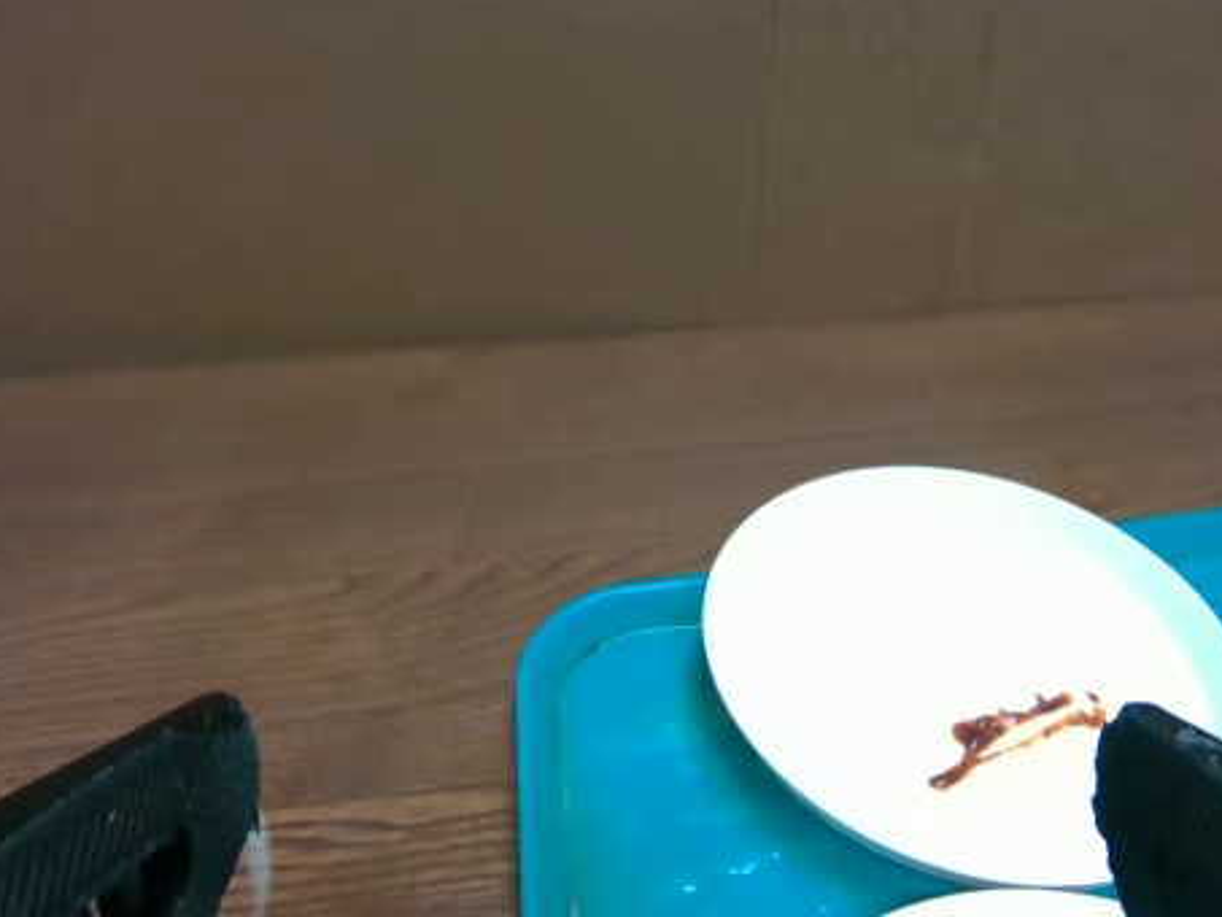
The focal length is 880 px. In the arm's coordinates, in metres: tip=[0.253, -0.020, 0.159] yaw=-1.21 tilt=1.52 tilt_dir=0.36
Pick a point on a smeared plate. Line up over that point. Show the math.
Smeared plate: pixel (923, 597)
Spot straight below the gripper: below the picture
Offset right in the picture ≈ 0.100 m
Offset up in the picture ≈ 0.208 m
Picture right, in the arm's axes = (cos(yaw), sin(yaw)) = (cos(-1.21), sin(-1.21)) = (0.353, -0.936)
Picture up, in the arm's axes = (-sin(yaw), cos(yaw)) = (0.936, 0.353)
Move = offset right * picture right + offset up * picture up = 0.100 * (0.353, -0.936) + 0.208 * (0.936, 0.353) = (0.230, -0.020) m
Target = tip + move = (0.253, -0.020) + (0.230, -0.020) = (0.483, -0.040) m
Length of the move = sqrt(0.230^2 + (-0.020)^2) = 0.231 m
Lined up already (within 0.02 m)? 0.231 >= 0.02, so no
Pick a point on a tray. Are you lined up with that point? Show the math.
Tray: pixel (664, 832)
Spot straight below the gripper: below the picture
Offset right in the picture ≈ -0.003 m
Offset up in the picture ≈ 0.110 m
Picture right, in the arm's axes = (cos(yaw), sin(yaw)) = (cos(-1.21), sin(-1.21)) = (0.353, -0.936)
Picture up, in the arm's axes = (-sin(yaw), cos(yaw)) = (0.936, 0.353)
Move = offset right * picture right + offset up * picture up = -0.003 * (0.353, -0.936) + 0.110 * (0.936, 0.353) = (0.102, 0.042) m
Target = tip + move = (0.253, -0.020) + (0.102, 0.042) = (0.355, 0.022) m
Length of the move = sqrt(0.102^2 + 0.042^2) = 0.110 m
Lined up (within 0.02 m)? 0.110 >= 0.02, so no
